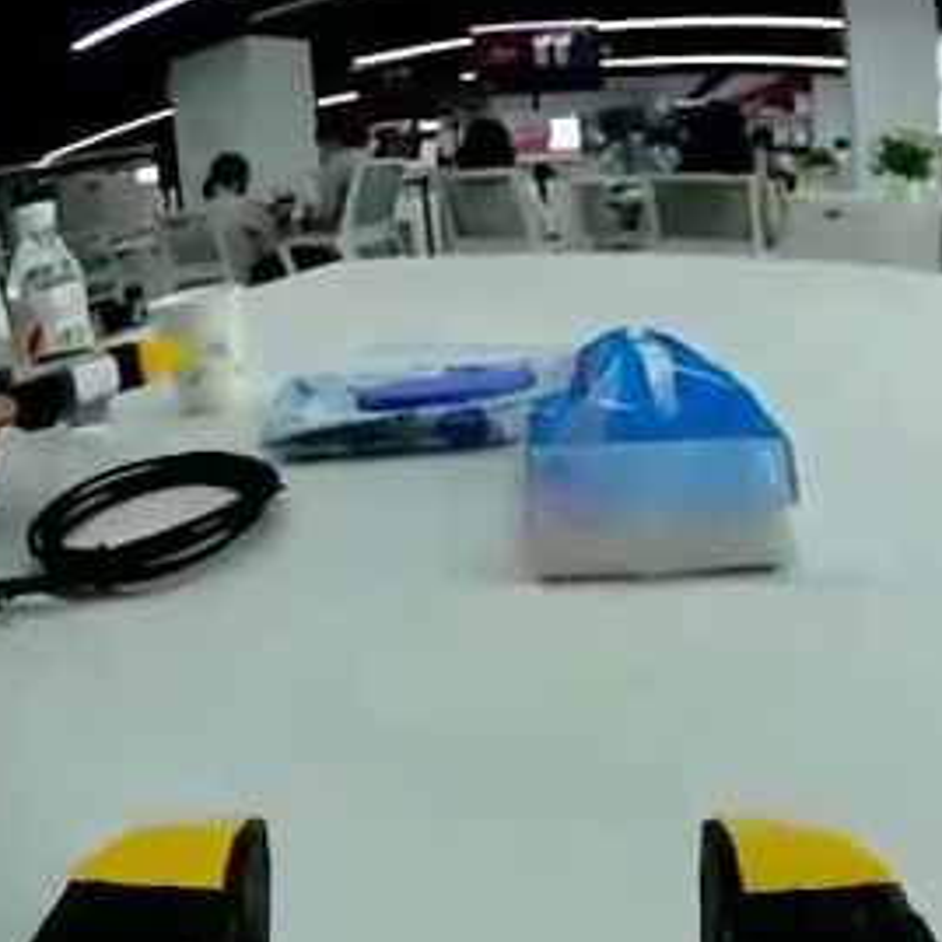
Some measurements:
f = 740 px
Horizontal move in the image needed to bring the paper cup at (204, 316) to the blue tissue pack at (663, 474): right.
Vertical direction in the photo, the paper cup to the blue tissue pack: down.
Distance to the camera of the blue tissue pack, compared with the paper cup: closer.
